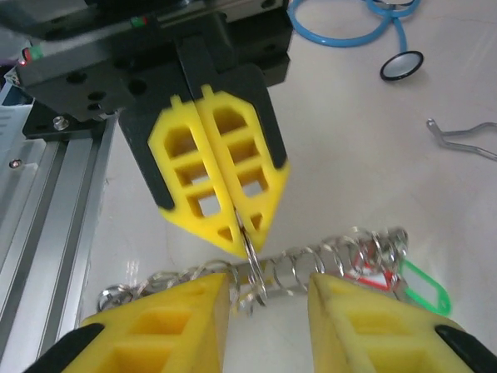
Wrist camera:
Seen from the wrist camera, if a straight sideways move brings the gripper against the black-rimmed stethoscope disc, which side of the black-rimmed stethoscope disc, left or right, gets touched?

left

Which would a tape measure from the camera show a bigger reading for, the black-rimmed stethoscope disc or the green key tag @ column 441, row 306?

the black-rimmed stethoscope disc

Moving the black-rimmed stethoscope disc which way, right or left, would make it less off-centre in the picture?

left

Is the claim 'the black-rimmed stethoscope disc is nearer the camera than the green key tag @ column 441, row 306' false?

yes

